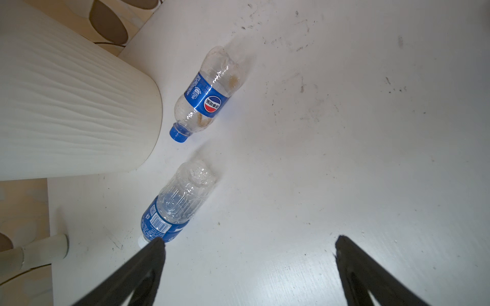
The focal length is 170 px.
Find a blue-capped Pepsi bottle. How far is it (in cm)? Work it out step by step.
Pixel: (218, 80)
Edge pixels: (170, 136), (232, 59)
Span in pixels = sqrt((232 - 170)^2 + (136 - 59)^2) = 99 px
Real span: about 15.3 cm
Distance = focal length * real span / span in pixels = 170 * 15.3 / 99 = 26.3 cm
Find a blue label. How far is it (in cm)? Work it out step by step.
Pixel: (206, 100)
Edge pixels: (194, 108), (212, 87)
Span in pixels = sqrt((212 - 194)^2 + (108 - 87)^2) = 28 px
Real span: about 4.0 cm
Distance = focal length * real span / span in pixels = 170 * 4.0 / 28 = 24.3 cm
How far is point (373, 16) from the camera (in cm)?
21.6
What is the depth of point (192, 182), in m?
0.24
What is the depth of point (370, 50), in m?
0.21
